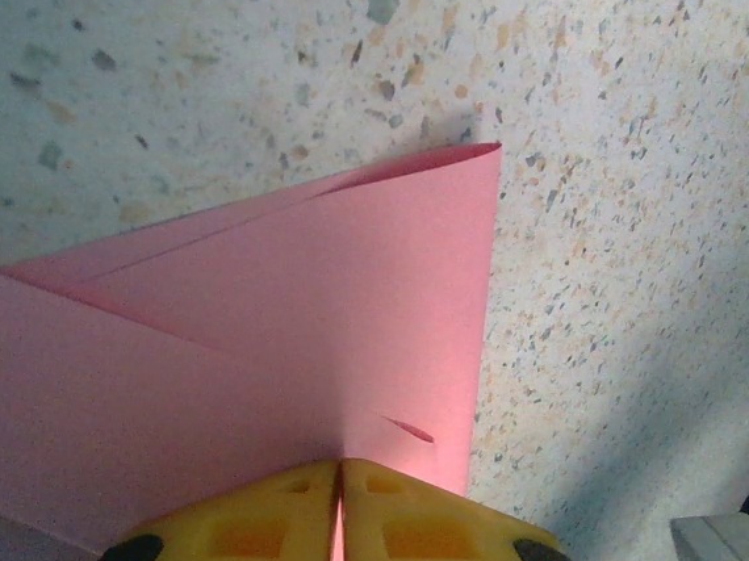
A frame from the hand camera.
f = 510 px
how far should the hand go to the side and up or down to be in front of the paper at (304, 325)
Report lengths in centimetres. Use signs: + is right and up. (-0.5, +3.7)
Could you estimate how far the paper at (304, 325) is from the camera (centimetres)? 7.2
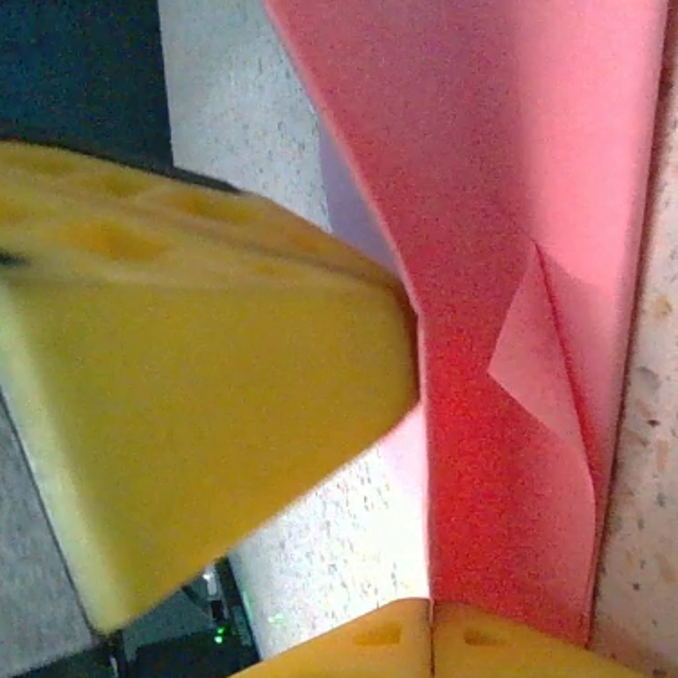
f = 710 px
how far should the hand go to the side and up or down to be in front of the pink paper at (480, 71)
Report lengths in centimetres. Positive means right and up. (+0.4, +6.8)
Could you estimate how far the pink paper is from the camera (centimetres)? 7.3
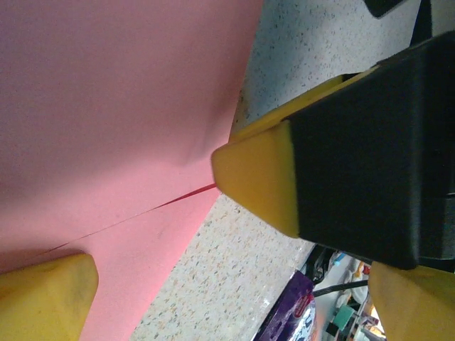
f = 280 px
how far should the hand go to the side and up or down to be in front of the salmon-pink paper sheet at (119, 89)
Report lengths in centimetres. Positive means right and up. (-3.6, +5.6)
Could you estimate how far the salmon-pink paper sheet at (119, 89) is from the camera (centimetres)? 8.7
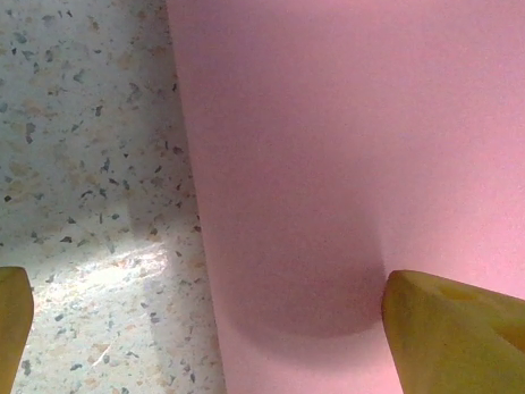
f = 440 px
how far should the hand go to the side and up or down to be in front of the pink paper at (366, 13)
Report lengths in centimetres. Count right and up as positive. (+3.2, +5.4)
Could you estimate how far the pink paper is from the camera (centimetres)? 8.8
